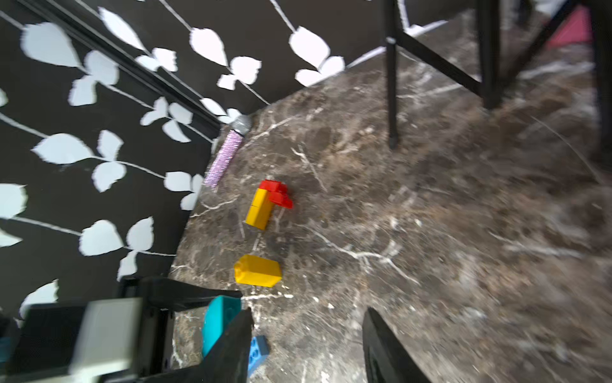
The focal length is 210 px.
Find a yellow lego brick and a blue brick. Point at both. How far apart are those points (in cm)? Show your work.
Yellow lego brick: at (258, 272), depth ≈ 35.6 cm
Blue brick: at (258, 354), depth ≈ 34.6 cm
Difference in the image plane ≈ 12.0 cm
Depth difference = 35.6 − 34.6 = 1.0 cm
Distance = √(difference in the image plane² + depth difference²) = √(12.0² + 1.0²) = 12.0 cm
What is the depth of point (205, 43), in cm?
55.8
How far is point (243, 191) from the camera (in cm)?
58.5
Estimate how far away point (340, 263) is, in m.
0.328
